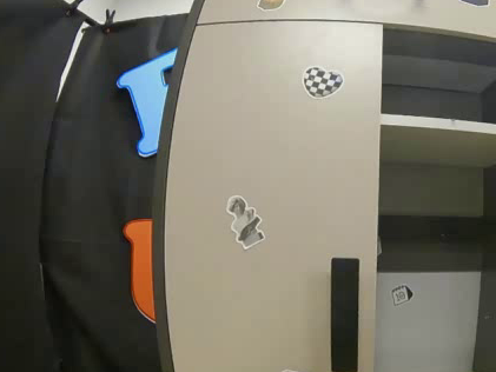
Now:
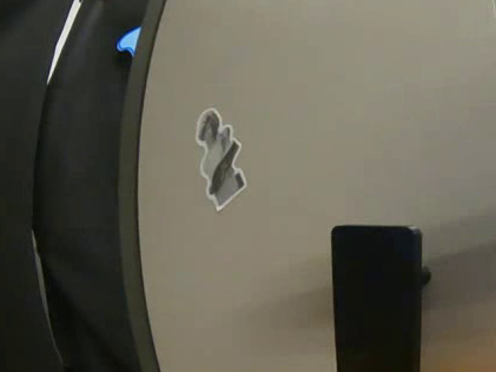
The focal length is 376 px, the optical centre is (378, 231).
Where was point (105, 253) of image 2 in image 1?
[105, 264]
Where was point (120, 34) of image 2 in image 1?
[120, 72]
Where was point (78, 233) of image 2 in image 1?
[82, 246]
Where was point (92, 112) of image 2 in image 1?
[96, 141]
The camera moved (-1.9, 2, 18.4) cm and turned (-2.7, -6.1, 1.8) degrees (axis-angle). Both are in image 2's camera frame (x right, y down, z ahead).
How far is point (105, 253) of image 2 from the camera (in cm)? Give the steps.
Match in image 1: (105, 264)
Lens distortion: too large to triangulate
Estimated depth ≈ 60.5 cm
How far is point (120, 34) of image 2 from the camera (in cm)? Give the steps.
Match in image 1: (120, 72)
Lens distortion: too large to triangulate
Estimated depth ≈ 59.9 cm
